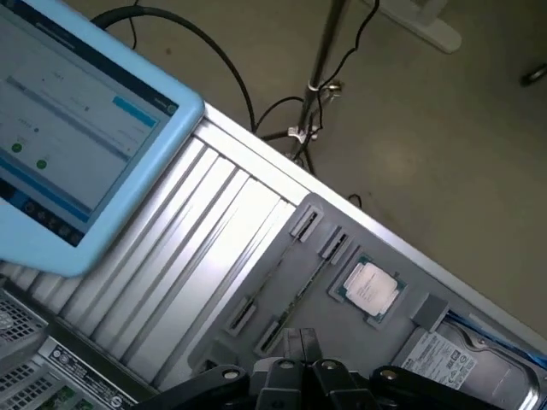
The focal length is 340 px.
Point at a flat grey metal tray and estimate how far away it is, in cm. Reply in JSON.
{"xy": [338, 330], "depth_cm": 33.8}
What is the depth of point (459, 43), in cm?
122.2
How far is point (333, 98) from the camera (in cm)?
122.0
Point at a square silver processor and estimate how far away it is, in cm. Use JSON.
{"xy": [368, 288], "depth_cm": 32.8}
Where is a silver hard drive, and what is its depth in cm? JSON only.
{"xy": [449, 359], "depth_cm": 26.7}
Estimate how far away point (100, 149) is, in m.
0.316
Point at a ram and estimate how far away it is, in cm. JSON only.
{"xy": [302, 291], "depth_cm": 33.0}
